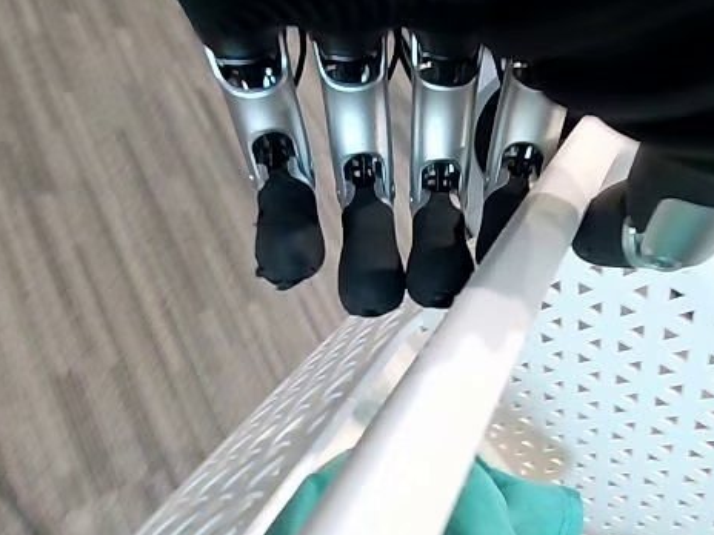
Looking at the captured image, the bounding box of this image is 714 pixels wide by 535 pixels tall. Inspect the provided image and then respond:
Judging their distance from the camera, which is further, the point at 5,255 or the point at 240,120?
the point at 5,255

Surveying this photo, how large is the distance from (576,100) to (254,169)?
0.081 metres

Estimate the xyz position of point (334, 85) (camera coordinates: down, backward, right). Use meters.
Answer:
(-0.043, -0.118, -0.005)

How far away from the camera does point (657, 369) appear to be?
0.533 ft

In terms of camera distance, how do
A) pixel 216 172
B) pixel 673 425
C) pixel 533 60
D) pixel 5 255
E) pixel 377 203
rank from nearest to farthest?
1. pixel 533 60
2. pixel 377 203
3. pixel 673 425
4. pixel 5 255
5. pixel 216 172

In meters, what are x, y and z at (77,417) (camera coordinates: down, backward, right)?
(0.202, -0.693, -0.367)

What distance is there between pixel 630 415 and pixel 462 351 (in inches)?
5.81

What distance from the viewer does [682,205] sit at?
0.073 meters

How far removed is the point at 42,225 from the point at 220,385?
0.361m

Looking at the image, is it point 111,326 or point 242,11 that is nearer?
point 242,11

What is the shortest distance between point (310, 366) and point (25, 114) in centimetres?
90.0

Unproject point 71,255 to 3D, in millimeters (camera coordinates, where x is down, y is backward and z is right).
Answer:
(-16, -814, -433)

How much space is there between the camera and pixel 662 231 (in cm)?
8.2

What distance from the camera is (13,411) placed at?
653mm

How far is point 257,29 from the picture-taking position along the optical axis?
0.276 feet

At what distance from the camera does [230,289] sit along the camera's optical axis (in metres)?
0.964

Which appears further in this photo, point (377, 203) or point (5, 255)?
point (5, 255)

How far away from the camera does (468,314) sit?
81 mm

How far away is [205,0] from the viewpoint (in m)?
0.075

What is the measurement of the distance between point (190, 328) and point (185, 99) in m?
0.570

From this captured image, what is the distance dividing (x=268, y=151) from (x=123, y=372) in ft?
2.430

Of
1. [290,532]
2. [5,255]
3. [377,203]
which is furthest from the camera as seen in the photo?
[5,255]

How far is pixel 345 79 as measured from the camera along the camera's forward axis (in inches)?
4.54
